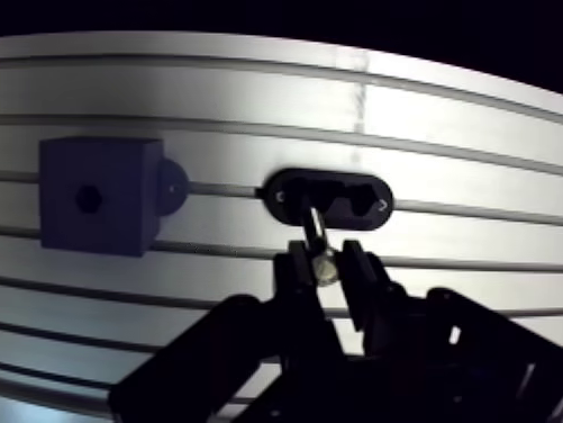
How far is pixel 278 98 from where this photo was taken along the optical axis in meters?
0.327

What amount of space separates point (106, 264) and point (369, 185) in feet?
0.744

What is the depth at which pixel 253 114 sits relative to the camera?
32.7cm

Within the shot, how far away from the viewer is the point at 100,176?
0.258 m

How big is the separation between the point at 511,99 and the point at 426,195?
0.407 ft

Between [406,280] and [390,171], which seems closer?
[390,171]

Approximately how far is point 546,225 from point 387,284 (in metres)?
0.328

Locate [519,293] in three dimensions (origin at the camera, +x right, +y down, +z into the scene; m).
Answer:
(0.245, 0.082, 0.387)

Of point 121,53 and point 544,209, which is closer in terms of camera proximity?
point 121,53

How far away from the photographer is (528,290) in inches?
15.28

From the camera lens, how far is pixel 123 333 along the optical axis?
1.173 feet

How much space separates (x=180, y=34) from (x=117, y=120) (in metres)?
0.086

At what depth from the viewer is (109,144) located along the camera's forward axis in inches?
10.04

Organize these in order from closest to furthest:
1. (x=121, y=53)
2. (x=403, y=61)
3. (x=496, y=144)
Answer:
(x=121, y=53) < (x=403, y=61) < (x=496, y=144)

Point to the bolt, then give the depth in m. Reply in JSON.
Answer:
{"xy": [317, 239], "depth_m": 0.188}

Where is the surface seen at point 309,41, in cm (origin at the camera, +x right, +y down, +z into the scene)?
(2.4, -13.3, 32.0)

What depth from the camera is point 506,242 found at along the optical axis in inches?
14.69

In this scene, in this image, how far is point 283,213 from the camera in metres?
0.335
